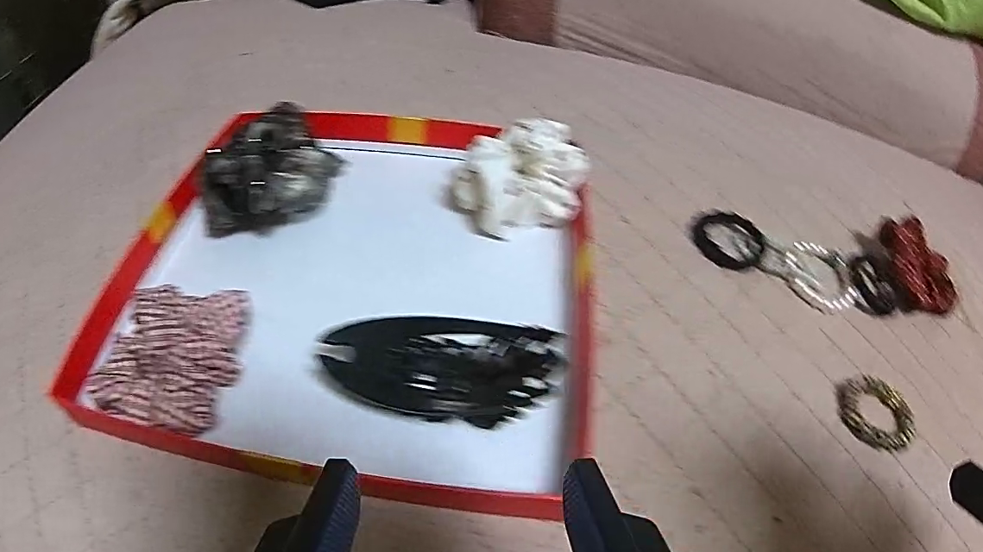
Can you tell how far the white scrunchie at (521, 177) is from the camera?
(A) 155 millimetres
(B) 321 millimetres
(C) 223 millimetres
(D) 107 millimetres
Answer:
(B) 321 millimetres
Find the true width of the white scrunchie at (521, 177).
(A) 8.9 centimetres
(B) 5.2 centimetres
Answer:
(A) 8.9 centimetres
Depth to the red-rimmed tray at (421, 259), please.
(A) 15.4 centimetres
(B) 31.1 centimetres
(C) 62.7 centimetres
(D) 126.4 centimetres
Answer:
(B) 31.1 centimetres
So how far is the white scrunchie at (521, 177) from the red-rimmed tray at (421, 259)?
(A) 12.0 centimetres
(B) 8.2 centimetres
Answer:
(B) 8.2 centimetres
